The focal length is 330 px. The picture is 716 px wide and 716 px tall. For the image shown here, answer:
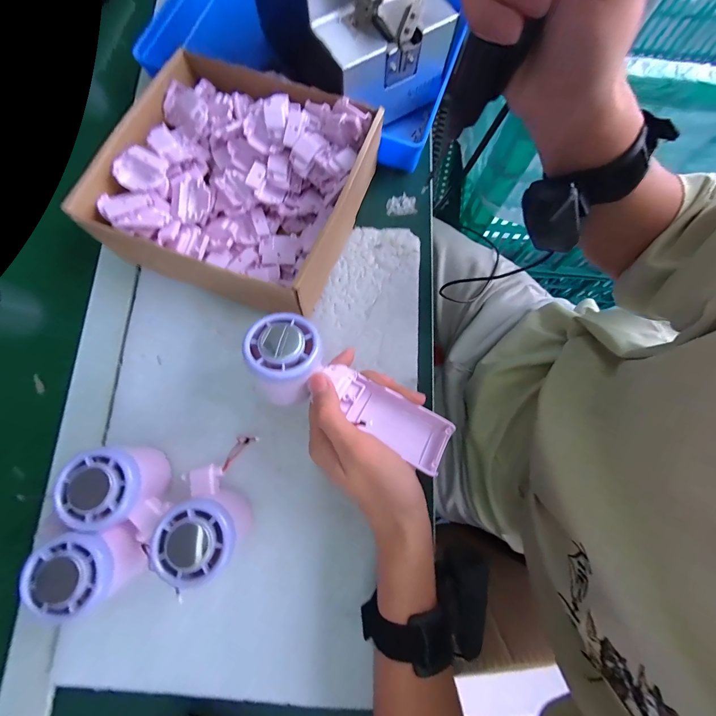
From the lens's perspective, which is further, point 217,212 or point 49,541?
point 217,212

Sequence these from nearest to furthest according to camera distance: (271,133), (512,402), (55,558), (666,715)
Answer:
(666,715) < (55,558) < (271,133) < (512,402)

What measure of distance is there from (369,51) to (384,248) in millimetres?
168

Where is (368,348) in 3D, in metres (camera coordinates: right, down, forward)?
(0.010, -0.009, 0.306)

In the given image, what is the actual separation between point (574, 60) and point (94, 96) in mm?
578

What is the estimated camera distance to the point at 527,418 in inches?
14.54

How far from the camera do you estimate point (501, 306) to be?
47.5cm

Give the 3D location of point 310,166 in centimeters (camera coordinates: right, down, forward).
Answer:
(-4.3, -17.6, 30.0)

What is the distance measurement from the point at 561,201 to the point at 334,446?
8.85 inches

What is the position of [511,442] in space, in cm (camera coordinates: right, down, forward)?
(17.3, 9.5, 37.1)

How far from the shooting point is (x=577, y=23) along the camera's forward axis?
14.2 cm

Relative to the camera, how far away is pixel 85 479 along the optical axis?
0.757 feet

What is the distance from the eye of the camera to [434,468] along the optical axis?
0.746 ft

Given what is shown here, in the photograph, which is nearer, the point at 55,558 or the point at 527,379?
the point at 55,558

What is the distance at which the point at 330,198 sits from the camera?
303mm

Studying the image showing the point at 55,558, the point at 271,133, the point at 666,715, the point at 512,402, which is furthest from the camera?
the point at 512,402

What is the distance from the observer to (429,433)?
248 millimetres

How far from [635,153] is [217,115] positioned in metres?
0.328

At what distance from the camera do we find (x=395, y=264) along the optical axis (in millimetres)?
327

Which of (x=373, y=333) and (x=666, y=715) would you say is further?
(x=373, y=333)

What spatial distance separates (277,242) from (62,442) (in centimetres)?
25.6

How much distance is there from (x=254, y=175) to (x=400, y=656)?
38.5 centimetres

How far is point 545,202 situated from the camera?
22.6 cm
